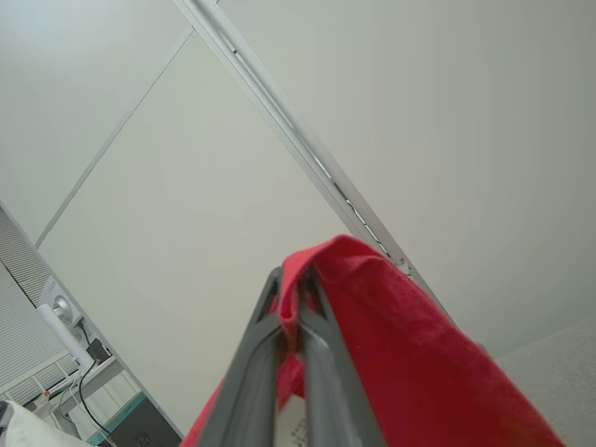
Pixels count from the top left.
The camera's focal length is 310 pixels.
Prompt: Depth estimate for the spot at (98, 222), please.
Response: 37.7 inches or so.

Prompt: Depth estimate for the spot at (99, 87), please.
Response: 34.5 inches or so.

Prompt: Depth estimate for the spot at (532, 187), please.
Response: 24.7 inches or so.

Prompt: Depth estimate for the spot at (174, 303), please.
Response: 36.1 inches or so.

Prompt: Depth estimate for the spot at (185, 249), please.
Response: 34.6 inches or so.

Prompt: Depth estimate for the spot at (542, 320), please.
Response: 25.7 inches or so.

